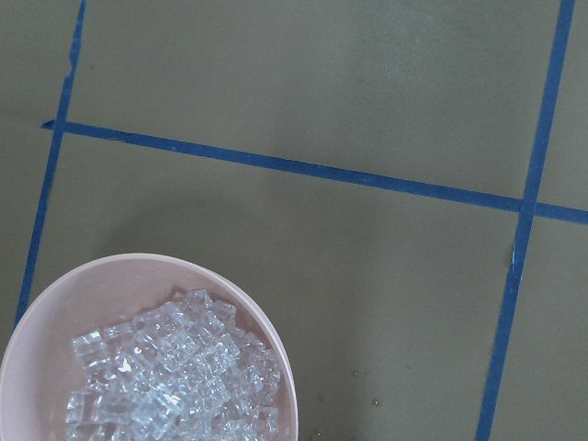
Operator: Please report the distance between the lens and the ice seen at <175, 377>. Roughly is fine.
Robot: about 30 cm
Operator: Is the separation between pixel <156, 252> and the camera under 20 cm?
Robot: no
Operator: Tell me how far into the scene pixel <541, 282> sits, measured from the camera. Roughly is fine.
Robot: about 32 cm
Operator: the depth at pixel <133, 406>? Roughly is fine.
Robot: about 30 cm
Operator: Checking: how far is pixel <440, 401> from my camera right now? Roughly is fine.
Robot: about 33 cm
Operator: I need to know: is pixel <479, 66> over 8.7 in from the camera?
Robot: yes
